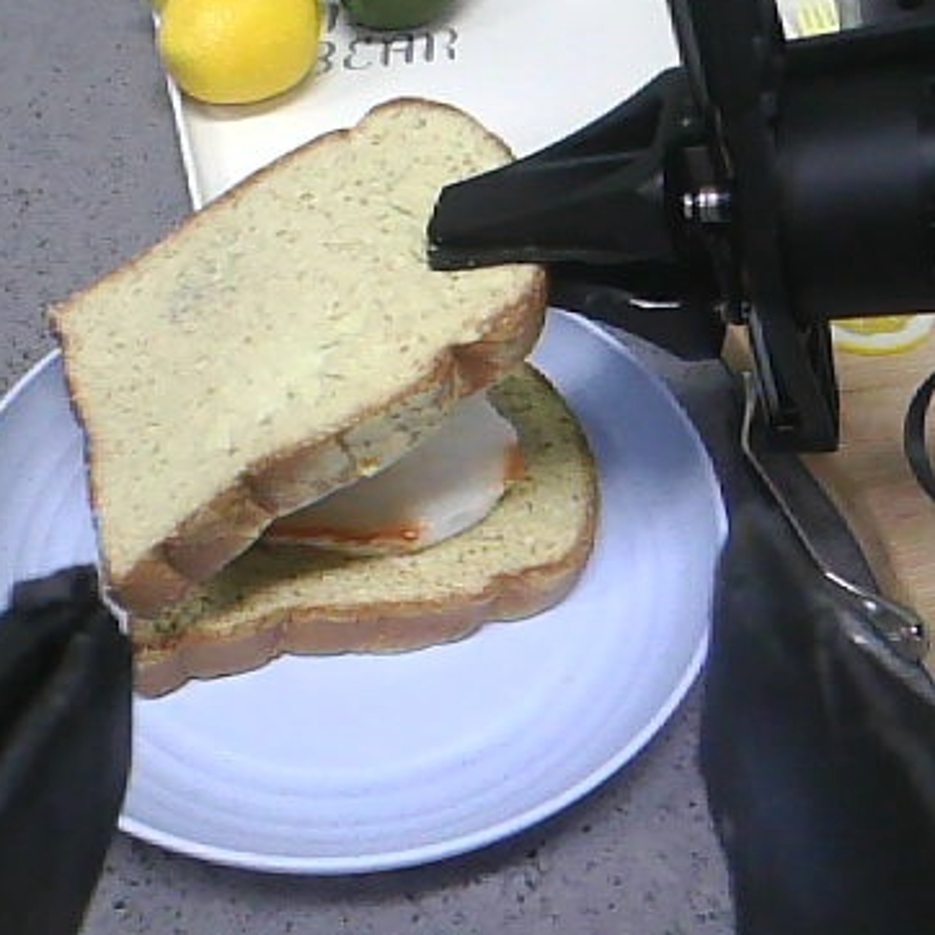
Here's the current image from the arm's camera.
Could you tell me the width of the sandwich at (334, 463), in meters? I'd estimate 0.12 m.
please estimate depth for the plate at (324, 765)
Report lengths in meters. Maybe 0.34 m.
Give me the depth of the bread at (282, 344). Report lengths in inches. That's 13 in.
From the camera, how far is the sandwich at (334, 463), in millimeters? It's about 309 mm away.
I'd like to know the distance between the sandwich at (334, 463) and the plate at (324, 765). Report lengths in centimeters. It's about 9 cm.
